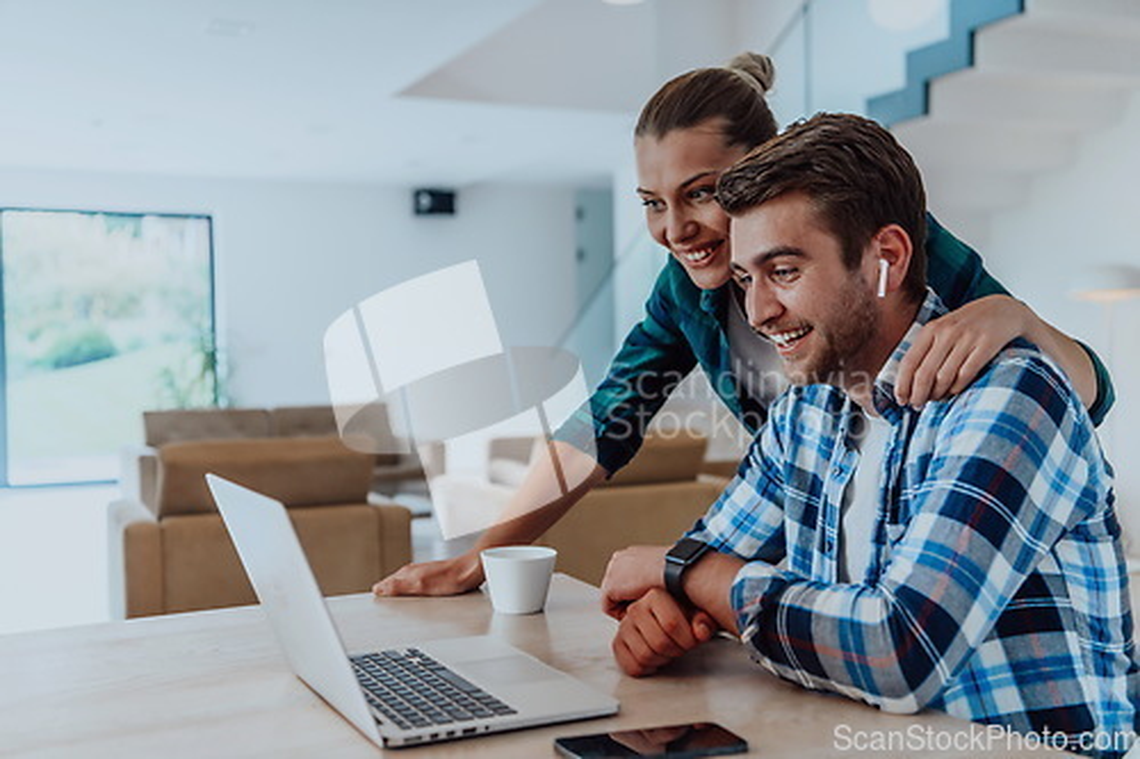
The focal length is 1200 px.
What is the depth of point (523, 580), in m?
1.407
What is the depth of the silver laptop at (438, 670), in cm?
100.0
